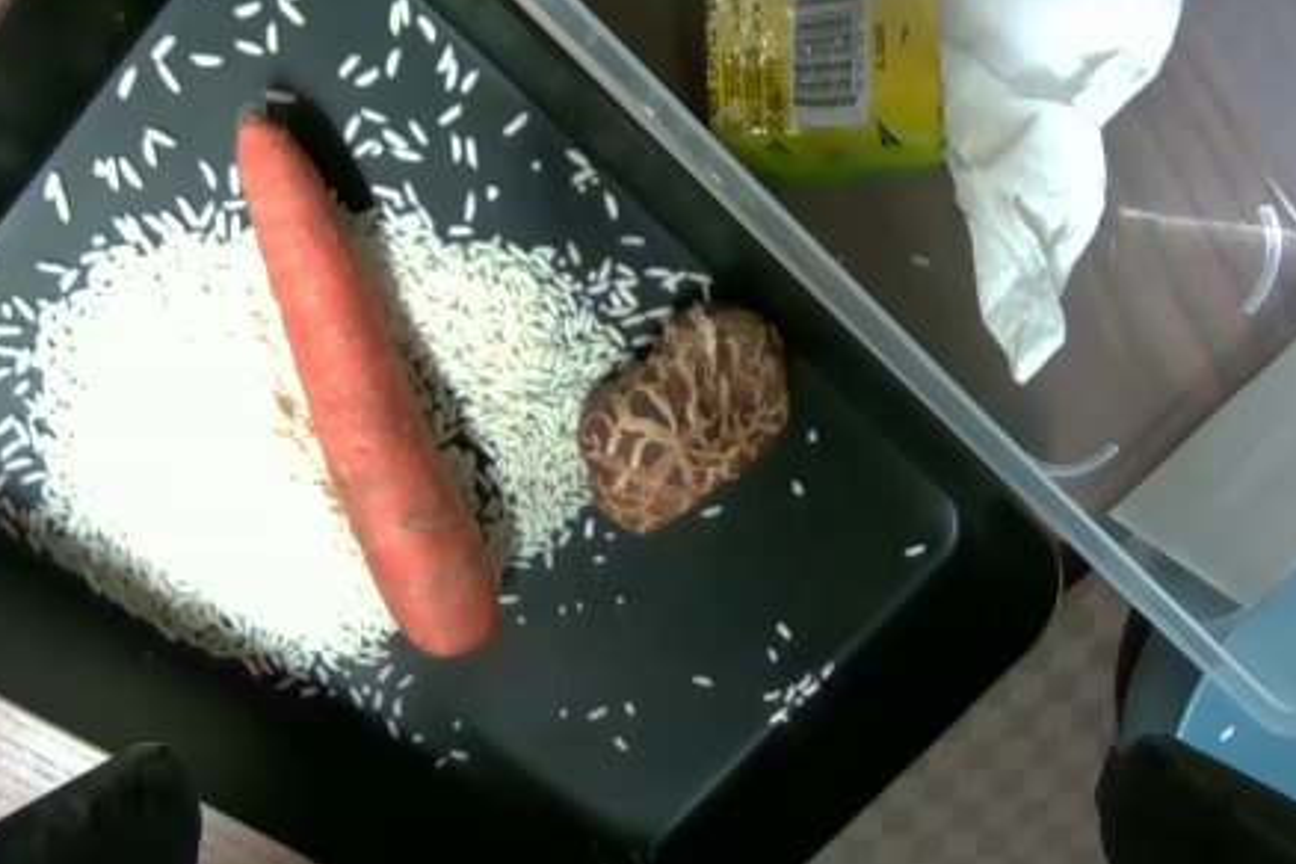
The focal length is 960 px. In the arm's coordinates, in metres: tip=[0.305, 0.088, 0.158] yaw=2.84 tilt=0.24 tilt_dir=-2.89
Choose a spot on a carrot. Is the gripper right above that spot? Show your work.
Carrot: at (412, 522)
Going straight down, the gripper lands at: (517, 375)
Gap right in the picture ≈ -0.027 m
Gap up in the picture ≈ -0.027 m
Picture right, in the arm's axes = (cos(yaw), sin(yaw)) = (cos(2.84), sin(2.84)) = (-0.955, 0.297)
Picture up, in the arm's axes = (-sin(yaw), cos(yaw)) = (-0.297, -0.955)
Move = gap right * picture right + gap up * picture up = -0.027 * (-0.955, 0.297) + (-0.027) * (-0.297, -0.955) = (0.034, 0.018) m
Target = tip + move = (0.305, 0.088) + (0.034, 0.018) = (0.339, 0.106) m
Length of the move = sqrt(0.034^2 + 0.018^2) = 0.038 m
Lined up (within 0.02 m)? 0.038 >= 0.02, so no
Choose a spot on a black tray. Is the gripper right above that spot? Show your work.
Black tray: at (590, 853)
Going straight down, the gripper lands at: (517, 375)
Gap right in the picture ≈ 0.017 m
Gap up in the picture ≈ -0.159 m
Picture right, in the arm's axes = (cos(yaw), sin(yaw)) = (cos(2.84), sin(2.84)) = (-0.955, 0.297)
Picture up, in the arm's axes = (-sin(yaw), cos(yaw)) = (-0.297, -0.955)
Move = gap right * picture right + gap up * picture up = 0.017 * (-0.955, 0.297) + (-0.159) * (-0.297, -0.955) = (0.031, 0.157) m
Target = tip + move = (0.305, 0.088) + (0.031, 0.157) = (0.336, 0.245) m
Length of the move = sqrt(0.031^2 + 0.157^2) = 0.160 m
Lined up (within 0.02 m)? 0.160 >= 0.02, so no
